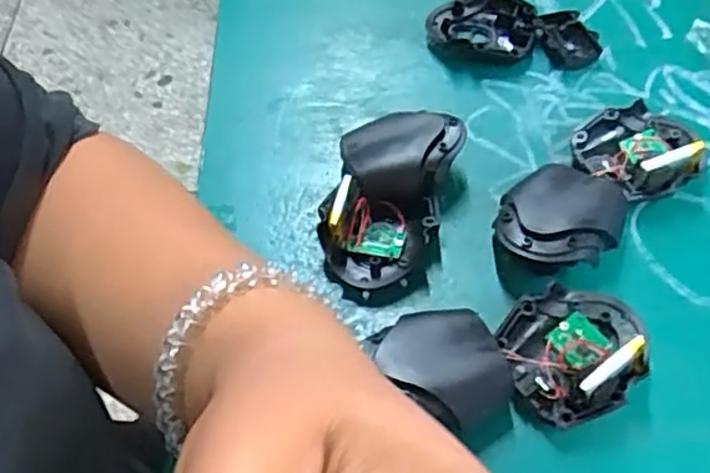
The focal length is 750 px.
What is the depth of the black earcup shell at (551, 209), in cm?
34.2
